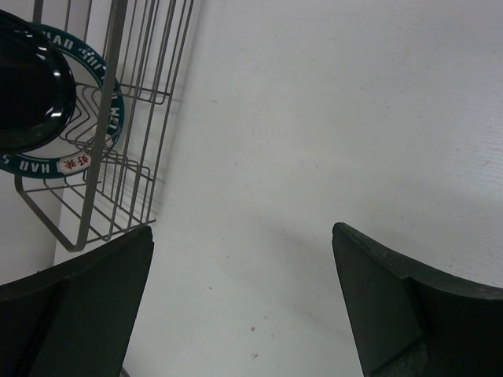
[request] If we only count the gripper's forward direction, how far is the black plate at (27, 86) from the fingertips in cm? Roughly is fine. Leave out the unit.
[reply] 24
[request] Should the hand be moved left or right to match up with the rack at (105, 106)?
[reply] left
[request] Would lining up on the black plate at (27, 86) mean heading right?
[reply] nope
